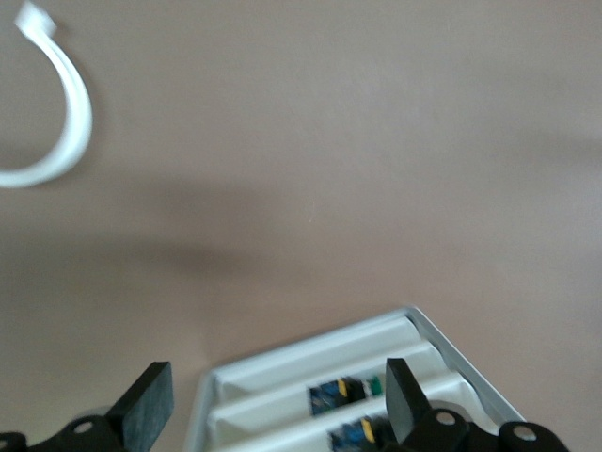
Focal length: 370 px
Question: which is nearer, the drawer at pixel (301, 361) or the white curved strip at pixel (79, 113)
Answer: The white curved strip.

